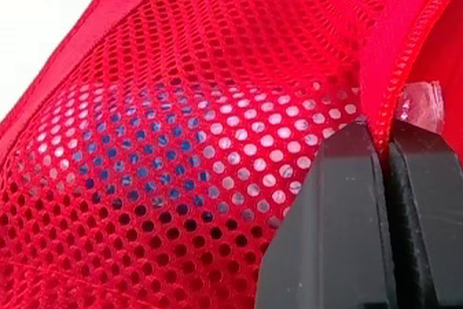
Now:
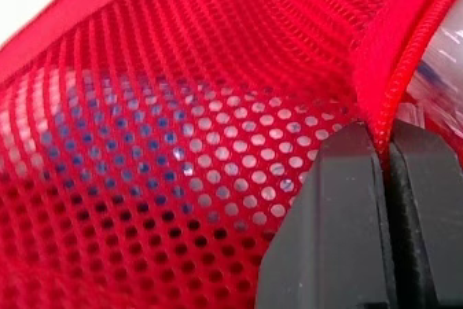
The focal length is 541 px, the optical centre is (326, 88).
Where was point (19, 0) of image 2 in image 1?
out of view
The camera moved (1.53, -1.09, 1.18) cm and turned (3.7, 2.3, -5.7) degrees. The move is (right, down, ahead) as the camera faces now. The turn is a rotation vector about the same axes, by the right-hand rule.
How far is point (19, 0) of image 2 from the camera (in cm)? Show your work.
Same point in image 1: out of view, so can't triangulate
Estimated depth ≈ 22.0 cm
